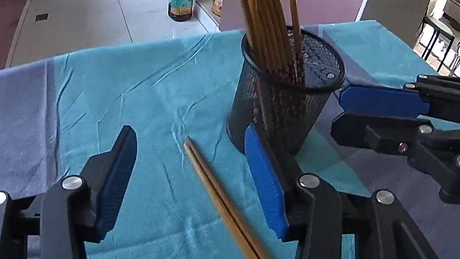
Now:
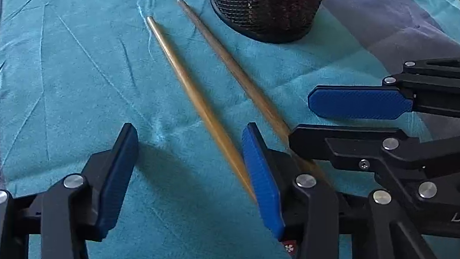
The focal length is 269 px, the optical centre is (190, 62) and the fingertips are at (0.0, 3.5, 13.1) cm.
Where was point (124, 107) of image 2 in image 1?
[166, 210]
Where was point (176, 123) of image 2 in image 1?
[201, 222]
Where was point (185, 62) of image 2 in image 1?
[210, 175]
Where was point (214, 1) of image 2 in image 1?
[229, 128]
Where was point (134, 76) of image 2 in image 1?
[172, 188]
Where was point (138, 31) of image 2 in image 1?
[174, 154]
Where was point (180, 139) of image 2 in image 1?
[204, 232]
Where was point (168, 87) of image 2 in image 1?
[197, 197]
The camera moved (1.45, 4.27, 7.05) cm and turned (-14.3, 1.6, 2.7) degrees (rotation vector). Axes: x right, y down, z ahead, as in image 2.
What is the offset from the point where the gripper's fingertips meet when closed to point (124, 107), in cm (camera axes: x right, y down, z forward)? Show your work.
In image 1: (166, 210)
Lens distortion: large, but it has little effect on this depth
Without the rotation = (166, 210) rotated by (14.3, -1.6, -2.7) degrees = (166, 133)
Parallax in x = 166 - 124 = 42 px
Pixels from centre = 166 - 190 = -24 px
Depth = (focal length * move right - pixels from centre * move ahead) / parallax = (269 * 1.45 - (-24) * 7.05) / 42 = (390.05 - (-169.2)) / 42 = 559.25 / 42 = 13.3 cm
Right of the camera = (x - centre x) * depth / focal length = (124 - 190) * 13.3 / 269 = -3.3 cm
Down from the camera = (y - centre y) * depth / focal length = (107 - 62) * 13.3 / 269 = 2.2 cm
From the fingertips = (right, down, depth) - fingertips = (-3.3, 2.2, 13.3) - (0.0, 3.5, 13.1) = (-3.3, -1.3, 0.2) cm
Between the fingers? maybe
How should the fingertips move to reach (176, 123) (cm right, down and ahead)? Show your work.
In image 1: (201, 222)
Lens distortion: too large to triangulate
Estimated depth ≈ 13.0 cm
Right of the camera = (x - centre x) * depth / focal length = (176 - 190) * 13.0 / 269 = -0.7 cm
Down from the camera = (y - centre y) * depth / focal length = (123 - 62) * 13.0 / 269 = 2.9 cm
From the fingertips = (right, down, depth) - fingertips = (-0.7, 2.9, 13.0) - (0.0, 3.5, 13.1) = (-0.7, -0.6, -0.1) cm
Between the fingers? yes
